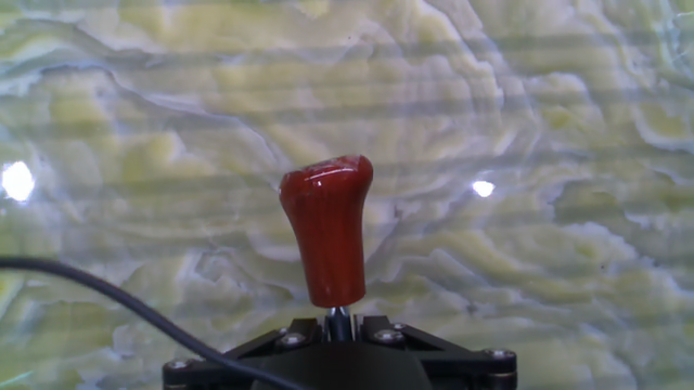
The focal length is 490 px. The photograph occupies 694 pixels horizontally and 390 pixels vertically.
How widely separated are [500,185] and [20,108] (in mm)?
311

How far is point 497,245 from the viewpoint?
0.334 metres

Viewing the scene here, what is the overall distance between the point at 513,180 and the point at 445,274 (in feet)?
0.262

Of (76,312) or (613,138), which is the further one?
(613,138)

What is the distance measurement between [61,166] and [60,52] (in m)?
0.071

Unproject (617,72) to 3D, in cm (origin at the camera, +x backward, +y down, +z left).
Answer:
(-34.5, -8.3, -18.7)

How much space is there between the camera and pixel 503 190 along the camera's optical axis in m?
0.335

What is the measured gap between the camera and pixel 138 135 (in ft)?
1.015

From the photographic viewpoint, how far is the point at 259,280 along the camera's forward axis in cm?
31.7

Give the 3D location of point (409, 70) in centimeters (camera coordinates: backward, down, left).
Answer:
(-32.9, -8.0, -4.0)

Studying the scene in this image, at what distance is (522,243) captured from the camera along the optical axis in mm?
336

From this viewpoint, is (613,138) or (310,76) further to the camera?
(613,138)

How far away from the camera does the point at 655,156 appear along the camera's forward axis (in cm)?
34.7

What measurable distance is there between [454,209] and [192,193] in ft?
0.567

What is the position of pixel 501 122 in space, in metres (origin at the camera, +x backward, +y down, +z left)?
(-0.335, -0.046, -0.103)

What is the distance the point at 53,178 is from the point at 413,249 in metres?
0.232

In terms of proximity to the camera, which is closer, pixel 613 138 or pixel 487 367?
pixel 487 367

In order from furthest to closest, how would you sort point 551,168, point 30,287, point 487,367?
point 551,168
point 30,287
point 487,367

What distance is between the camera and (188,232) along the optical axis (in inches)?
12.29

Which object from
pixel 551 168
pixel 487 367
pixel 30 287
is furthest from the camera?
pixel 551 168

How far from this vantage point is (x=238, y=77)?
31.7cm

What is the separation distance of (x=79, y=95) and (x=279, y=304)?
0.594 feet

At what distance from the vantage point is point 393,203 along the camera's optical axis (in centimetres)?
32.7
